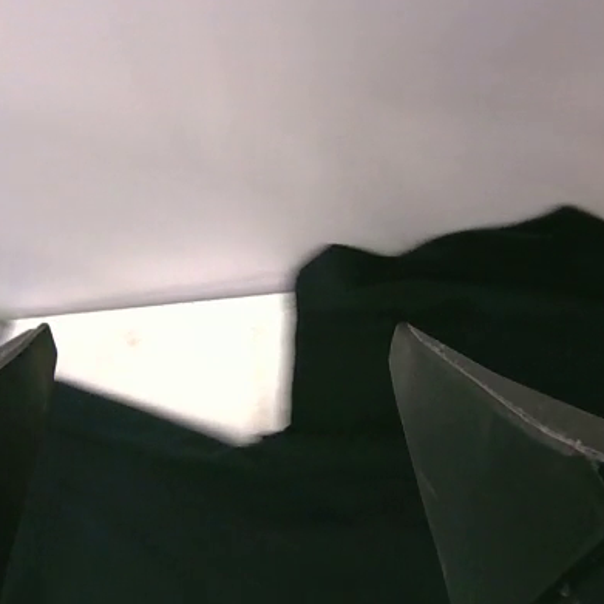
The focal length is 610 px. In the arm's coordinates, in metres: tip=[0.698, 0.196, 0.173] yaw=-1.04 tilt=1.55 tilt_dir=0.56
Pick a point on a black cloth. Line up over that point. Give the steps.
Black cloth: pixel (164, 527)
Where the gripper would land: (507, 481)
Error right in the picture ≈ -0.223 m
Error up in the picture ≈ 0.028 m, after correcting for the viewing angle (in raw pixels, the point is below the landing spot)
Picture right, in the arm's axes = (cos(yaw), sin(yaw)) = (cos(-1.04), sin(-1.04)) = (0.506, -0.862)
Picture up, in the arm's axes = (-sin(yaw), cos(yaw)) = (0.862, 0.506)
Move = error right * picture right + error up * picture up = -0.223 * (0.506, -0.862) + 0.028 * (0.862, 0.506) = (-0.089, 0.206) m
Target = tip + move = (0.698, 0.196) + (-0.089, 0.206) = (0.609, 0.402) m
Distance to move = sqrt((-0.089)^2 + 0.206^2) = 0.224 m
Lined up already (within 0.02 m)? 0.224 >= 0.02, so no
